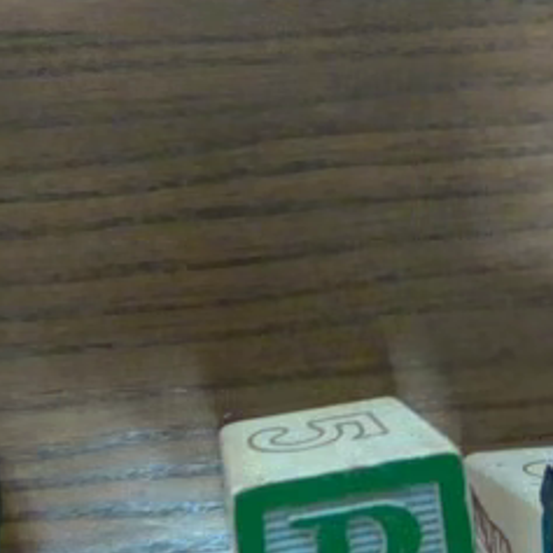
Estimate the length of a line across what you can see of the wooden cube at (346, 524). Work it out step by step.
Actual size ~ 2.9 cm
Opposite edges: (237, 539), (466, 509)
Size in pixels = sqrt((466 - 237)**2 + (539 - 509)**2) = 231 px
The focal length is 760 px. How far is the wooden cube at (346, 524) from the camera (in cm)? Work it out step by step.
Depth = focal length * actual size / size in pixels = 760 * 2.9 / 231 = 9.5 cm
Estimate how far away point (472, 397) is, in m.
0.13
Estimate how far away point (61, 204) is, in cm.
12.1
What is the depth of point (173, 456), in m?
0.12
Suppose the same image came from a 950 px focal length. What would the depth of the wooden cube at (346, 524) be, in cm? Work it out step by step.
Depth = focal length * actual size / size in pixels = 950 * 2.9 / 231 = 11.9 cm
